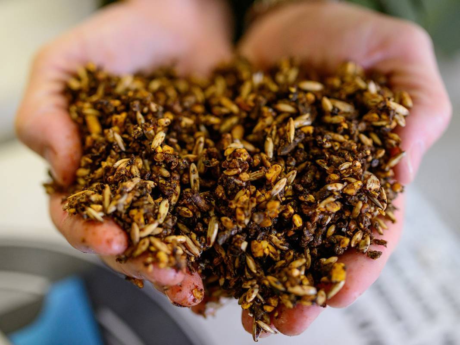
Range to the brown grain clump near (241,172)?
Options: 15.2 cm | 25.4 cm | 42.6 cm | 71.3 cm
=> 25.4 cm
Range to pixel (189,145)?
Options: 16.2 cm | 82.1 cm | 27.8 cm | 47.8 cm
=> 27.8 cm
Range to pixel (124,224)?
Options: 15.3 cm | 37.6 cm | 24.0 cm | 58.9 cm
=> 24.0 cm
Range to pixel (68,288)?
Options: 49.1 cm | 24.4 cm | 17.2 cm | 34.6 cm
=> 34.6 cm
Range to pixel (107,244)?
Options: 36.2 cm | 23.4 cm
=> 23.4 cm
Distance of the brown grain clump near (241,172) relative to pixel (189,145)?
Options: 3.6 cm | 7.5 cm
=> 3.6 cm
